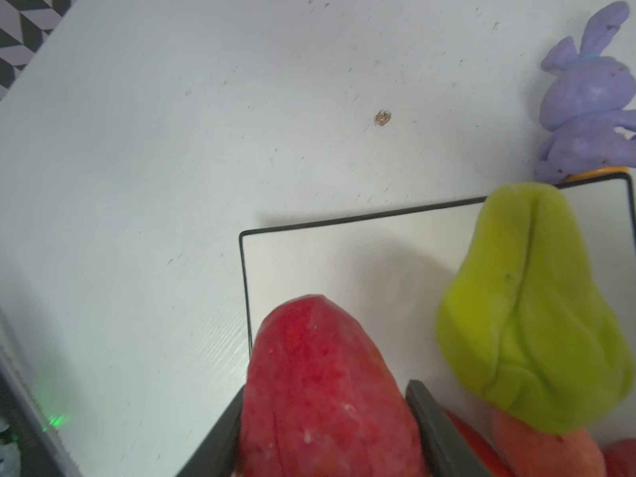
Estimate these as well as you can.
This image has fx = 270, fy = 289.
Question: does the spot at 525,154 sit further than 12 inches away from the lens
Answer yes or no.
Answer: No.

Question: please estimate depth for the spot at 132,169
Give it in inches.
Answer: 8.5 inches.

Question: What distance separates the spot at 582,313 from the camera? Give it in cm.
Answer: 9.4 centimeters.

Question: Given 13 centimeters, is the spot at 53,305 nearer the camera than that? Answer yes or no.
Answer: No.

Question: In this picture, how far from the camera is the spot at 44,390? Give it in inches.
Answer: 7.6 inches.

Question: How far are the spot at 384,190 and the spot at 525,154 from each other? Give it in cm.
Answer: 8.6 centimeters.

